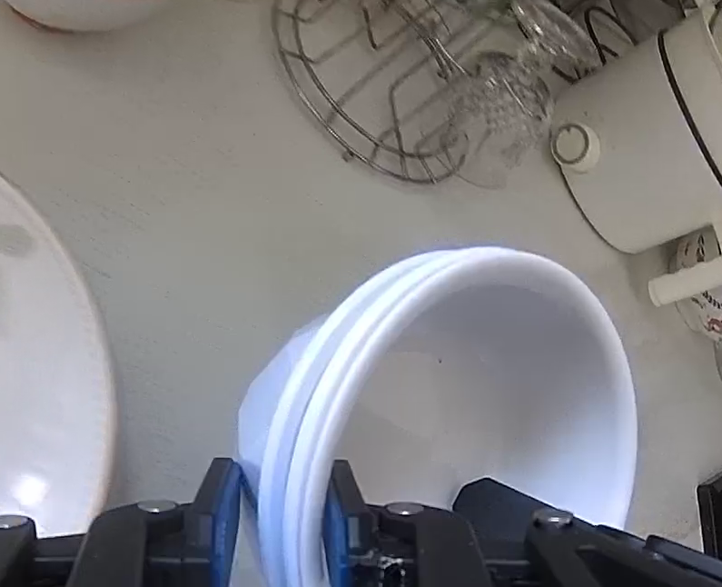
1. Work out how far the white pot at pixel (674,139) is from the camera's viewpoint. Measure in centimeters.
50.0cm.
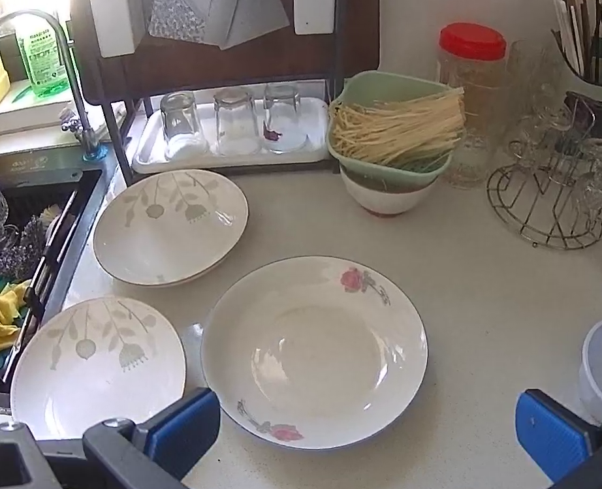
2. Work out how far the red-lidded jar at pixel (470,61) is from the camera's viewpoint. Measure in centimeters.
59.7cm.
